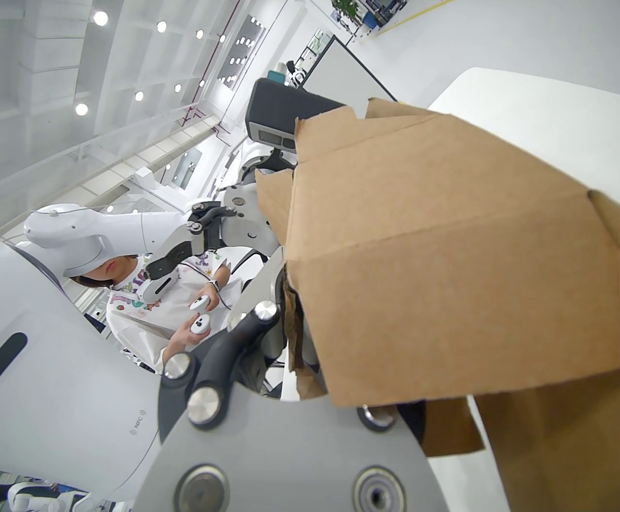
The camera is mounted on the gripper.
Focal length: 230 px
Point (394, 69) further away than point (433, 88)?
yes
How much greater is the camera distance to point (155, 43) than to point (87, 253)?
3.71 m
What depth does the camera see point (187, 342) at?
0.77 m
